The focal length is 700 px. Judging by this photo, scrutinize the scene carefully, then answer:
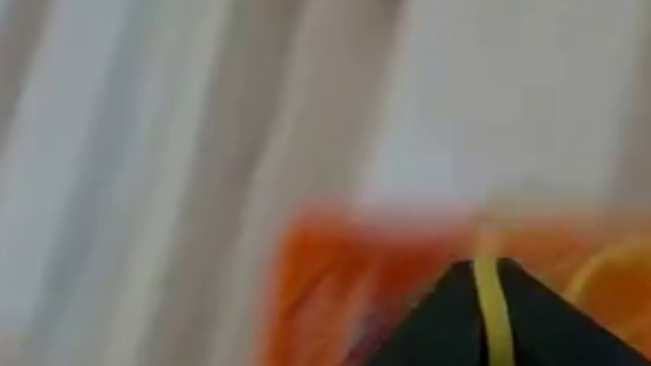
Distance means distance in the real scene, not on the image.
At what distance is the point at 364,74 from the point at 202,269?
0.322 feet

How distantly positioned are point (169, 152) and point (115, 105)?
0.037 metres

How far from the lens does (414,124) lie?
259 mm

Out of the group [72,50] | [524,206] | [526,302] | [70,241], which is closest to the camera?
[526,302]

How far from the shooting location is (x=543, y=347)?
7.3cm

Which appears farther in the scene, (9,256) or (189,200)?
(9,256)

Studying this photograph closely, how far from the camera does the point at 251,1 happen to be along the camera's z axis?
299 mm

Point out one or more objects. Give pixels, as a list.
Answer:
- yellow rubber band (498, 347)

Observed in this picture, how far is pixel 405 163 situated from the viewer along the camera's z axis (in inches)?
10.11

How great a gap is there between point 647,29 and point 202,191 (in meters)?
0.180

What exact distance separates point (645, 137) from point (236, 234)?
155 mm

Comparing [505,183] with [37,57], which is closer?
[505,183]

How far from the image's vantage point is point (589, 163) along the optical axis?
0.230m

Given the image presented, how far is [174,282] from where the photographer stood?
0.934 feet

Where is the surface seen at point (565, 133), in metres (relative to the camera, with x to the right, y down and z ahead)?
(0.084, -0.017, 0.236)

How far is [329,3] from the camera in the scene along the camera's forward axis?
0.284 m

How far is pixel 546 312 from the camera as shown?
8.2 centimetres

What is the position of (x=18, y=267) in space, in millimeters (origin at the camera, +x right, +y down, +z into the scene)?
(-128, 36, 316)
